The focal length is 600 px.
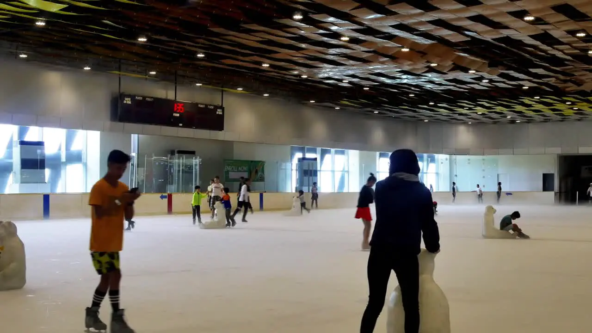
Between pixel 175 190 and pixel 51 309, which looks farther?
pixel 175 190

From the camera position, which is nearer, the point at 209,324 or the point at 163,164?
the point at 209,324

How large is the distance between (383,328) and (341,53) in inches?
582

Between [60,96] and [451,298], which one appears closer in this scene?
[451,298]

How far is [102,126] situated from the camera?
23906 millimetres

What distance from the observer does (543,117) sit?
38.5 m

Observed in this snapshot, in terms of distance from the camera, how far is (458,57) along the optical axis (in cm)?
2014

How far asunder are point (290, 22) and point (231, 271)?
8.28 meters

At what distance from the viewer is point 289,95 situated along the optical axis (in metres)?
29.0

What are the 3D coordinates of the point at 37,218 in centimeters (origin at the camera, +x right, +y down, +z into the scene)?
(-957, 194, 2217)

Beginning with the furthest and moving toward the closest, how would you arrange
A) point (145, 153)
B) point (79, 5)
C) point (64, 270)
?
point (145, 153), point (79, 5), point (64, 270)

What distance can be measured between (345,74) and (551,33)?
8417mm

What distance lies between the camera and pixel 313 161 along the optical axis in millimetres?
34906

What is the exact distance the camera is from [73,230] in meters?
17.4

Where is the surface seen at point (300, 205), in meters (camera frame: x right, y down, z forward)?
(0.19, 1.71, 26.20)

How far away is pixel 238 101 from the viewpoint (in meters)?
29.7

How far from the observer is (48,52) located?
19781 mm

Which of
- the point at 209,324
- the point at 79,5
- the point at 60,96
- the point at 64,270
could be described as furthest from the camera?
the point at 60,96

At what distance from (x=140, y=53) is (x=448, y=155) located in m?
30.9

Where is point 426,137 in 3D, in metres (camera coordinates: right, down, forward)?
(9.35, -2.11, 43.06)

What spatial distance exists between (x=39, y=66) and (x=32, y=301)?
17.4 metres

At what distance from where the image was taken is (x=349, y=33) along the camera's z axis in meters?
16.8

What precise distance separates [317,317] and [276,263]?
4.20 meters
